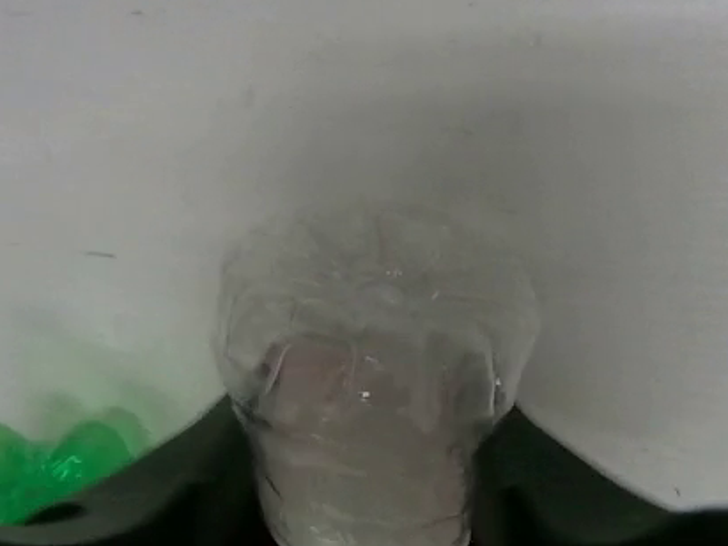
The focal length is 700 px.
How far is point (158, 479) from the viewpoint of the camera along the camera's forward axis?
8.6 cm

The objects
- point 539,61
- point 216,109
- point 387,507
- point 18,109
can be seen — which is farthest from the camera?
point 18,109

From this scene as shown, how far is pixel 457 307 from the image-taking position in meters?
0.140

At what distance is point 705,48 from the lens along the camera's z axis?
0.382ft

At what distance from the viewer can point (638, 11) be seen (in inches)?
4.69

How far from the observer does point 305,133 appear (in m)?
0.154

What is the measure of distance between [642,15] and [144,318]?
0.465 feet

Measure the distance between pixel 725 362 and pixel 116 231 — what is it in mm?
148

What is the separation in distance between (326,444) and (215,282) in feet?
0.255

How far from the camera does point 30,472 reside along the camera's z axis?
0.593ft

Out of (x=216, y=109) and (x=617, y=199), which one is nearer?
(x=617, y=199)

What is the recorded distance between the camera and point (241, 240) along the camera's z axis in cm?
17.0

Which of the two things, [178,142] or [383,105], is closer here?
[383,105]

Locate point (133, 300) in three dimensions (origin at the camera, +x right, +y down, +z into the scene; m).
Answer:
(-0.062, 0.007, 0.191)

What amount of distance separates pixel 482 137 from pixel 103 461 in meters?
0.130

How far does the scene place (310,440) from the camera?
0.111 meters

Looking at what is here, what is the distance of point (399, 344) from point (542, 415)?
0.145ft

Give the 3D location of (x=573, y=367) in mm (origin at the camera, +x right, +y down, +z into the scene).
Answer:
(44, 20, 144)

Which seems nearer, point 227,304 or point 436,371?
point 436,371

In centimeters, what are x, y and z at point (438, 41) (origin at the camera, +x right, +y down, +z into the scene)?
(1.4, -4.5, 13.5)

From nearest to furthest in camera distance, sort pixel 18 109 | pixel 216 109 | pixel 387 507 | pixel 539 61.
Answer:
pixel 387 507, pixel 539 61, pixel 216 109, pixel 18 109

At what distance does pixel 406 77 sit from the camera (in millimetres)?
140
